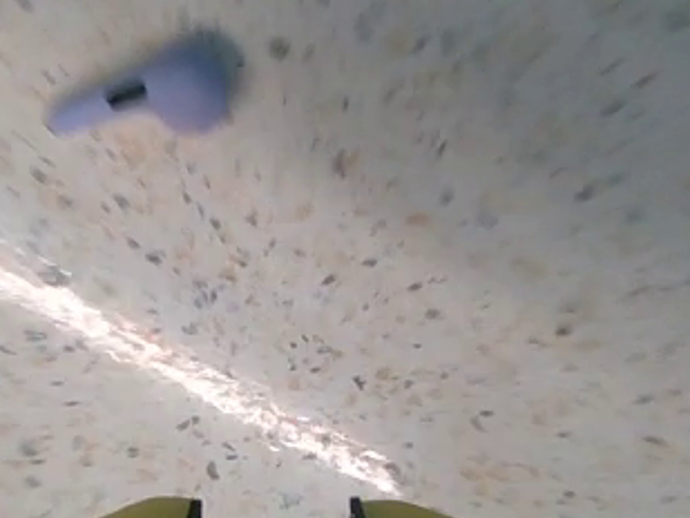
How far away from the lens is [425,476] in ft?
0.60

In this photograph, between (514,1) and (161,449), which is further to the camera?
(161,449)

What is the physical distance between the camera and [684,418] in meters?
0.18

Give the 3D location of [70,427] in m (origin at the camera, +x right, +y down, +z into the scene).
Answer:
(-0.057, 0.035, 0.177)

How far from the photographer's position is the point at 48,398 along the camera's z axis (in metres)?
0.17

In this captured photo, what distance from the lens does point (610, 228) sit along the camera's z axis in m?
0.17

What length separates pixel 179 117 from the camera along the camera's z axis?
0.15 metres

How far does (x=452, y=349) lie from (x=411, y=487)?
31 mm

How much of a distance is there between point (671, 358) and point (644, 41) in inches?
2.41

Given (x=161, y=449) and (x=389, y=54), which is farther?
(x=161, y=449)

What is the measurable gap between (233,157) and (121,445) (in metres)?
0.07

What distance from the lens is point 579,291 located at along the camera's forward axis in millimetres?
172

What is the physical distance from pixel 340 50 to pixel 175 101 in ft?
0.10

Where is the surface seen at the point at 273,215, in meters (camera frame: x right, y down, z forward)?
(-0.014, -0.008, 0.166)

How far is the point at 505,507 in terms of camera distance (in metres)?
0.18

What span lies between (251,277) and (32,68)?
57 millimetres

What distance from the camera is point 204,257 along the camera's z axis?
16.8cm

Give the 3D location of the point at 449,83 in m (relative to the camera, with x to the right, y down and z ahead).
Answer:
(0.019, -0.032, 0.160)

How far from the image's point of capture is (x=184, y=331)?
6.76 inches

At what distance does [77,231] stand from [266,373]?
4.7 centimetres
